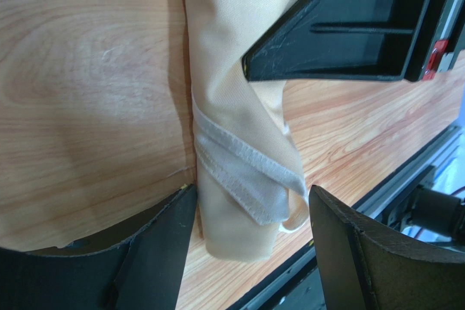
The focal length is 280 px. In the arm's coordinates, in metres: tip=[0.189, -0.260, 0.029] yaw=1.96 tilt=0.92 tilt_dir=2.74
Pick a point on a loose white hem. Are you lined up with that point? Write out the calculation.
Loose white hem: at (245, 168)
Spot straight below the gripper: (251, 193)
Offset right in the image ≈ -0.003 m
Offset up in the image ≈ 0.014 m
Image right, in the arm's axes = (cos(yaw), sin(yaw)) = (cos(1.96), sin(1.96)) = (-0.379, 0.925)
Image up, in the arm's axes = (-sin(yaw), cos(yaw)) = (-0.925, -0.379)
Move = offset right × image right + offset up × image up = -0.003 × (-0.379, 0.925) + 0.014 × (-0.925, -0.379) = (-0.012, -0.008) m
New position = tip + move = (0.189, -0.260) + (-0.012, -0.008) = (0.177, -0.268) m
Distance to move = √((-0.012)² + (-0.008)²) = 0.014 m
Lined up (within 0.02 m)? 0.014 < 0.02, so yes
